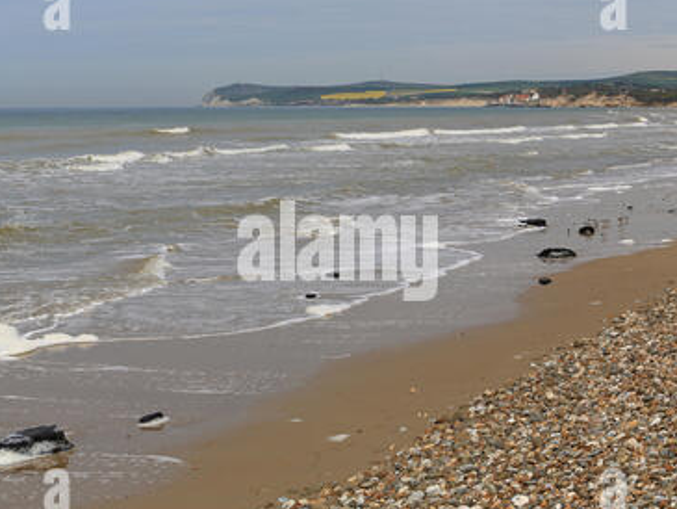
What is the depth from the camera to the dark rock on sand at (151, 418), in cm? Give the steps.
Edge pixels: (136, 425), (169, 417)
Actual size across the line of sight ≈ 30.5 cm
Apparent size = √((169 - 136)² + (425 - 417)²) = 34 px
Focal length ≈ 880 px
Distance = focal length × actual size / apparent size = 880 × 30.5 / 34 = 789.4 cm
